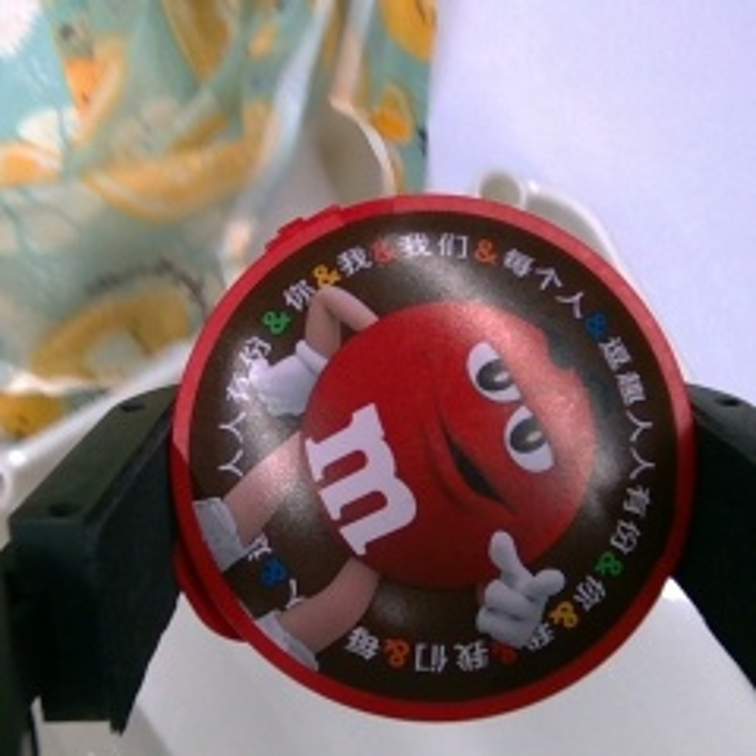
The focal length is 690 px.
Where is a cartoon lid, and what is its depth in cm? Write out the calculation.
Location: (433, 461)
Endpoints: (174, 458), (691, 458)
Size in pixels = 691 - 174 = 517 px
Physical size ≈ 6.3 cm
Depth = focal length · physical size / size in pixels = 690 · 6.3 / 517 = 8.4 cm
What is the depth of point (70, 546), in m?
0.065
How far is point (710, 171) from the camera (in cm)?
25.9
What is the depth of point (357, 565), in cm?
8.2
